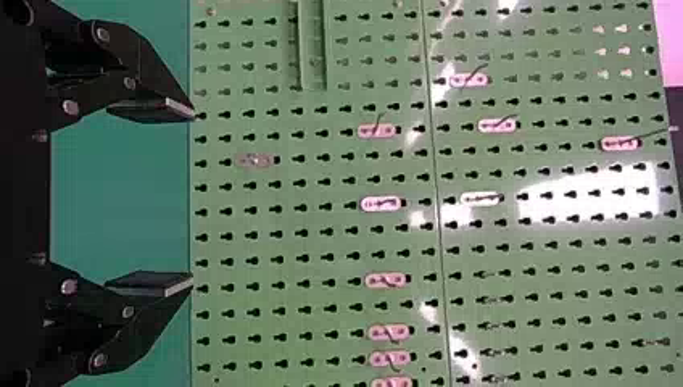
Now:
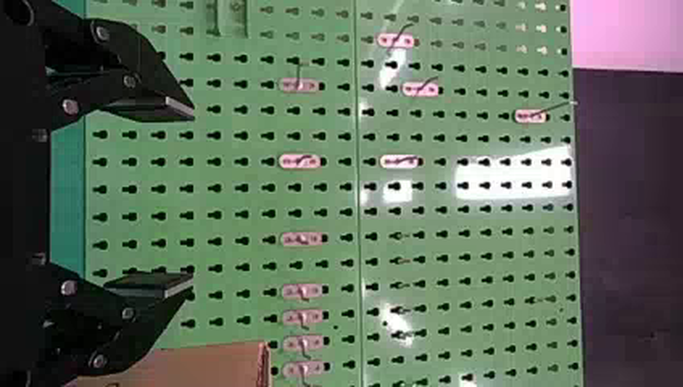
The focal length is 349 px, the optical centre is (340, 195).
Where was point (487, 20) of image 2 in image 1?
[562, 49]
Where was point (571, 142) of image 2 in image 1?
[670, 168]
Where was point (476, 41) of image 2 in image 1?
[552, 71]
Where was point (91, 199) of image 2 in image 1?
[194, 246]
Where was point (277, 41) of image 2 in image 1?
[354, 90]
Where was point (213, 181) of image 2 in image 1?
[300, 226]
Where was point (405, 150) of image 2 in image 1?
[484, 187]
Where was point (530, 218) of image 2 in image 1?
[629, 252]
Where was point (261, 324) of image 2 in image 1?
[350, 366]
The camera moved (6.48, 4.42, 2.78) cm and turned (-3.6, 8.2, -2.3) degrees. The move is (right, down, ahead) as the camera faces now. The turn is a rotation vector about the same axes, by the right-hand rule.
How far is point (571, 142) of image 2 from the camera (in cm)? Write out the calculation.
Match in image 1: (670, 168)
Lens distortion: small
Corrected for the turn = (670, 168) rotated by (3.6, -8.2, 2.3) degrees = (589, 161)
Parallax in y = 161 − 142 = 19 px
Pixels from centre = 161 − 195 = -34 px
Depth = (focal length × move down − pixels from centre × move ahead) / parallax = (349 × 4.42 − (-34) × 2.78) / 19 = (1542.58 − (-94.52)) / 19 = 1637.1 / 19 = 86.2 cm
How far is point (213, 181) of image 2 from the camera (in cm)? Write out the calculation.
Match in image 1: (300, 226)
Lens distortion: small
Corrected for the turn = (300, 226) rotated by (3.6, -8.2, 2.3) degrees = (248, 202)
Parallax in x = 248 − 213 = 35 px
Pixels from centre = 248 − 340 = -92 px
Depth = (focal length × move right − pixels from centre × move ahead) / parallax = (349 × 6.48 − (-92) × 2.78) / 35 = (2261.52 − (-255.76)) / 35 = 2517.28 / 35 = 71.9 cm
